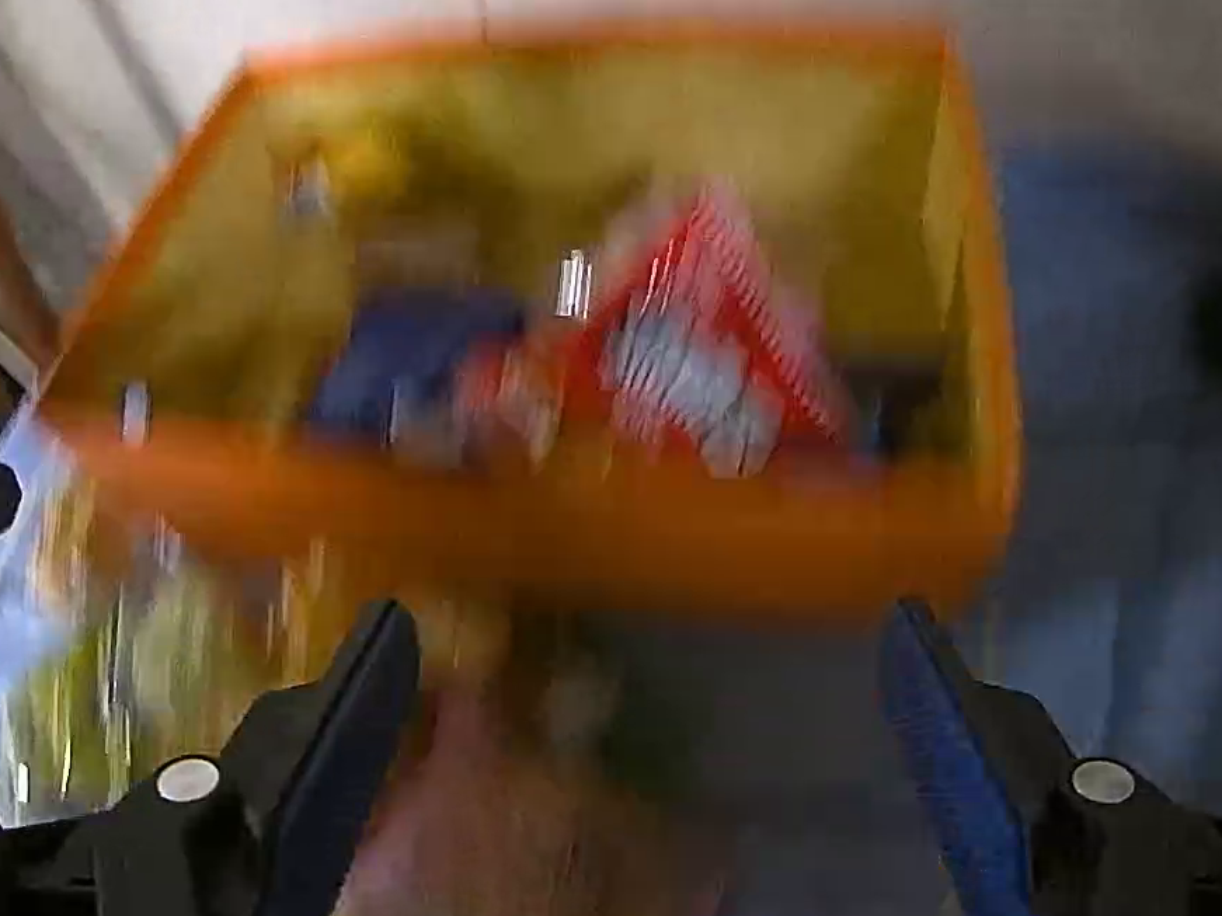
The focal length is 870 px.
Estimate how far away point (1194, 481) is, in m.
0.311
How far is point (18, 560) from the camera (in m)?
0.358
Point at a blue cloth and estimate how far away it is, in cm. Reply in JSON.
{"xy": [1219, 595], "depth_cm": 28.2}
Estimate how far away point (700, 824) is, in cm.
26.7
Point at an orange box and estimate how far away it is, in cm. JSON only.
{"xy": [845, 132], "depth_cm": 36.4}
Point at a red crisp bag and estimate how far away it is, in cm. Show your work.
Pixel: (697, 354)
Edges: (605, 420), (795, 301)
Size in pixels = √((795 - 605)² + (420 - 301)²) = 224 px
Real size ≈ 7.2 cm
Depth = focal length · real size / size in pixels = 870 · 7.2 / 224 = 28.0 cm
